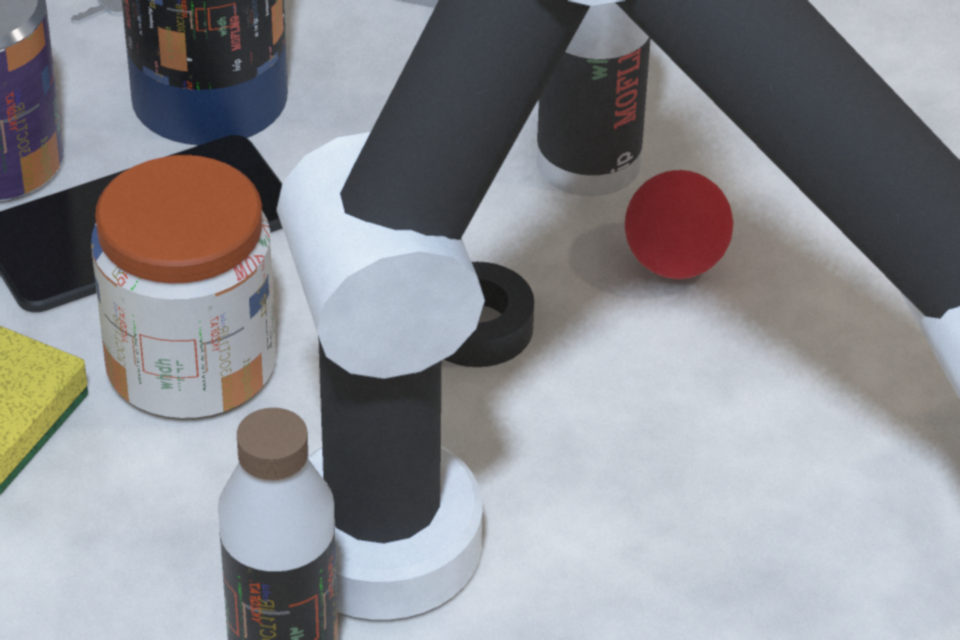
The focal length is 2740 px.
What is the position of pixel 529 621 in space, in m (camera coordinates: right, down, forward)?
(0.023, 0.140, 1.276)

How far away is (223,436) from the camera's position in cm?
135.6

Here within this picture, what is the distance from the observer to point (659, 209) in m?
1.41

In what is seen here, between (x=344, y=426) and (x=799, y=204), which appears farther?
(x=799, y=204)

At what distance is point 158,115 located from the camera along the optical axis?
4.944 ft

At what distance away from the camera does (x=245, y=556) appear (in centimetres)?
117.7

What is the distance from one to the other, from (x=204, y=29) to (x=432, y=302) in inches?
14.40

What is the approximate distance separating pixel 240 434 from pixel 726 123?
1.559 feet

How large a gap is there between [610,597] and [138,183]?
0.992ft

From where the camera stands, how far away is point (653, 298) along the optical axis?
143.2 centimetres

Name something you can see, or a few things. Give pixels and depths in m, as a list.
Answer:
- bottle [277,535]: 1.167 m
- jar [184,286]: 1.300 m

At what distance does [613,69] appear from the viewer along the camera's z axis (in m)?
1.43

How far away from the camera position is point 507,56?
1.08 metres

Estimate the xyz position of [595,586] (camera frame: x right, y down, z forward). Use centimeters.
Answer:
(5.4, 12.5, 129.1)

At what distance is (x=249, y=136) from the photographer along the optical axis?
1518 mm

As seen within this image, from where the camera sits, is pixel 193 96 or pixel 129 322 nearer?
pixel 129 322

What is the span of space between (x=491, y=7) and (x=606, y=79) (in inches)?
14.40

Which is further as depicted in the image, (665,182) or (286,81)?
(286,81)
